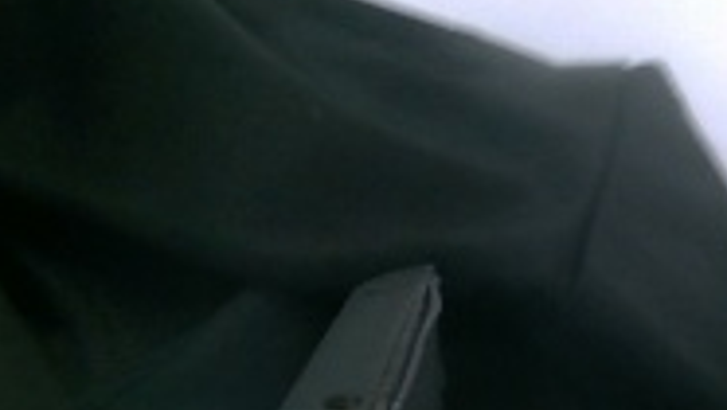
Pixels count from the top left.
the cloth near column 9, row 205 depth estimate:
18 cm
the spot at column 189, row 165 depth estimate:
18 cm
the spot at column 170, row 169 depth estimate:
18 cm
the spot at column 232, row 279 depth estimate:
16 cm
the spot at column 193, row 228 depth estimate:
17 cm
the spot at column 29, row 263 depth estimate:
18 cm
